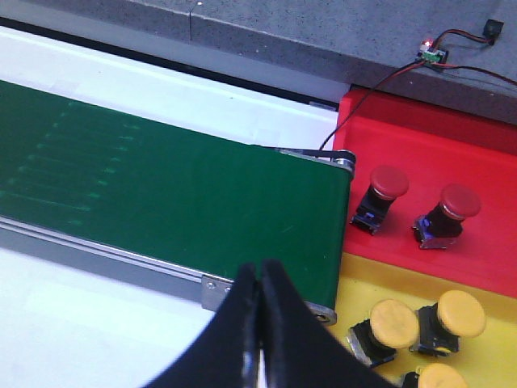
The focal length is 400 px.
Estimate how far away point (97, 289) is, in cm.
37.7
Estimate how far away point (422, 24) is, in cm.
53.7
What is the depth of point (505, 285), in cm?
38.6
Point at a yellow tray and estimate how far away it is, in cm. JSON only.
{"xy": [485, 357], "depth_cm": 37.4}
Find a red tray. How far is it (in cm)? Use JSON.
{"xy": [401, 132], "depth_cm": 54.2}
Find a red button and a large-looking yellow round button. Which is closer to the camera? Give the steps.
Red button: at (390, 182), depth ~ 38.9 cm
Large-looking yellow round button: at (462, 317), depth ~ 31.4 cm
Comparison: 31.4 < 38.9
Answer: large-looking yellow round button
